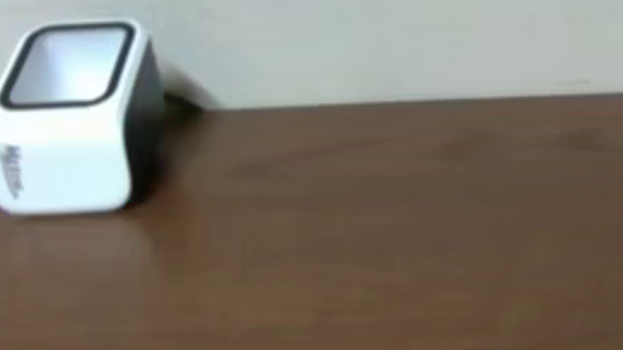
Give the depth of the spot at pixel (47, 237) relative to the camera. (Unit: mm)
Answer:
492 millimeters
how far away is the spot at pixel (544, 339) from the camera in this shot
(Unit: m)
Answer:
0.344 meters
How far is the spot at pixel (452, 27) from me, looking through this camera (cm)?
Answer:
57.3 centimeters
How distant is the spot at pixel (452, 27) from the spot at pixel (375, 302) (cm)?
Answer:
26.2 centimeters
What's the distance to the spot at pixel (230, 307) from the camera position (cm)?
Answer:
40.3 centimeters
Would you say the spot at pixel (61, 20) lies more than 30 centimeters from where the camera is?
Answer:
yes
